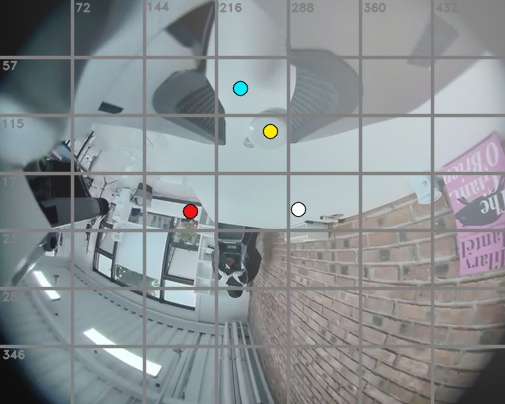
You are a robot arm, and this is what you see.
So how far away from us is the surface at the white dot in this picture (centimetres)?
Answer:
Somewhere near 41.6 centimetres.
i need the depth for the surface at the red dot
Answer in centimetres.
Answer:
Depth: 281.1 centimetres.
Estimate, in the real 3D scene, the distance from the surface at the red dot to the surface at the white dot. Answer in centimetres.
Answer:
About 291.3 centimetres.
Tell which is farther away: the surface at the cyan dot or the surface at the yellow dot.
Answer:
I think the surface at the yellow dot.
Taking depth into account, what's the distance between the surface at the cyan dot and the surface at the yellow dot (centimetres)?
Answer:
My estimate is 5.6 centimetres.
